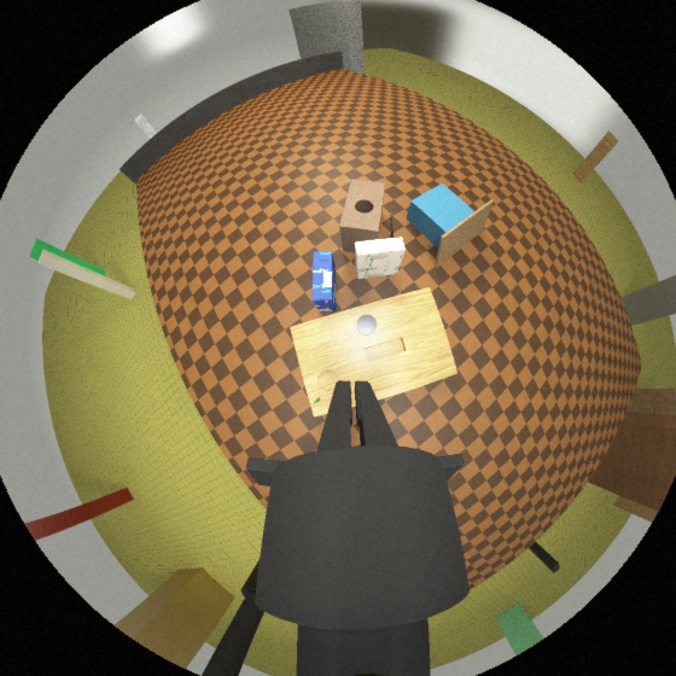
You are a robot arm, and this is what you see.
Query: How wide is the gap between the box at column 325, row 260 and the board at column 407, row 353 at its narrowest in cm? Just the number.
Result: 0.7
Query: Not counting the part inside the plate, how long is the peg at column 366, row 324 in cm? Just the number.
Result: 0.6
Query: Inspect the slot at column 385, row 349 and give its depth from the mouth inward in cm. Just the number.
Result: 1.2
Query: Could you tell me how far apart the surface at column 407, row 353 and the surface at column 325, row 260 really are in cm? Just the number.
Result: 17.0
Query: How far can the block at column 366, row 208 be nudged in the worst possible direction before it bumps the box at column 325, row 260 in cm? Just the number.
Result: 3.1
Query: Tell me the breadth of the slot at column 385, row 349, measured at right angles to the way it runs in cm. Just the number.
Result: 2.0
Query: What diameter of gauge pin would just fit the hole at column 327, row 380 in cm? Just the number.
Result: 3.0
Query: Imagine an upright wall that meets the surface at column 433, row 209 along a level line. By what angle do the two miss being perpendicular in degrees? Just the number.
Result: 0
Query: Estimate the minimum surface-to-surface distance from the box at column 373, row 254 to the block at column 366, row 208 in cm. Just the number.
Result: 1.7
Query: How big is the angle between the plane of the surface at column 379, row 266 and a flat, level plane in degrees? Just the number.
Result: 90
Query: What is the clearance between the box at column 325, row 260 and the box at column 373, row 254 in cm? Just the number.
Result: 3.2
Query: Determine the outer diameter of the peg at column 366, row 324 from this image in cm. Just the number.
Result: 2.8
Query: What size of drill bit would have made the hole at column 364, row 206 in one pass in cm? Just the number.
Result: 2.7
